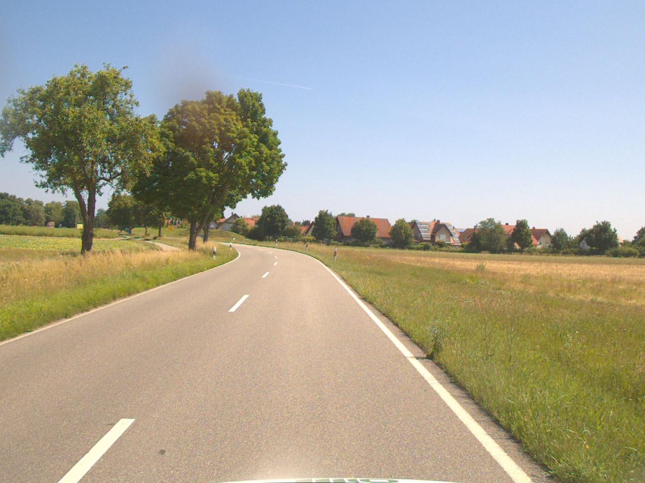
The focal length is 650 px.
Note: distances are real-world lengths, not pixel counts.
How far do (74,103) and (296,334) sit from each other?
1729cm

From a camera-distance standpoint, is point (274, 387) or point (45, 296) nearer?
point (274, 387)

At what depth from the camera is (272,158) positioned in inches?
1908

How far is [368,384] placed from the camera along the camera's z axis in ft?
22.6

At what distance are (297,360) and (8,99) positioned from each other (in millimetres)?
20391

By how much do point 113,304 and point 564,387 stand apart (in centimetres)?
1119

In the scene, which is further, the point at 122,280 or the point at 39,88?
the point at 39,88

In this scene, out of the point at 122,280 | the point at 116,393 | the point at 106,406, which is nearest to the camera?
the point at 106,406

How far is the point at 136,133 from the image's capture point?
25.2 meters

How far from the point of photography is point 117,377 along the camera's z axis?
7.19 meters

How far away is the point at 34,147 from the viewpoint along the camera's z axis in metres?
23.3

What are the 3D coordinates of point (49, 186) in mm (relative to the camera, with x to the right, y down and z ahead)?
(-9916, -1891, 23457)

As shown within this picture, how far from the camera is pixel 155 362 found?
8069mm

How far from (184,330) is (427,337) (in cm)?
398

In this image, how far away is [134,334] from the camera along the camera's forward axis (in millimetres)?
10256

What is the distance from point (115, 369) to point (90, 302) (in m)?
6.91

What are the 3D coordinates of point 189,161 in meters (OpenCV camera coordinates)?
(-9.08, -5.22, 44.15)

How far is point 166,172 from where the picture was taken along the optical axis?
155 ft

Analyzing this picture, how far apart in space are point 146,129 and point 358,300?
12.9 m

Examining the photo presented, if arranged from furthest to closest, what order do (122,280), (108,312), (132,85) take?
(132,85)
(122,280)
(108,312)

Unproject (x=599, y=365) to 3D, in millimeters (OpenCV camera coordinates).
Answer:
(3197, 1372, 7587)

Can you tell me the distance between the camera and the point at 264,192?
53.1 meters

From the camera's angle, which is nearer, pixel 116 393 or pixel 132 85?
pixel 116 393
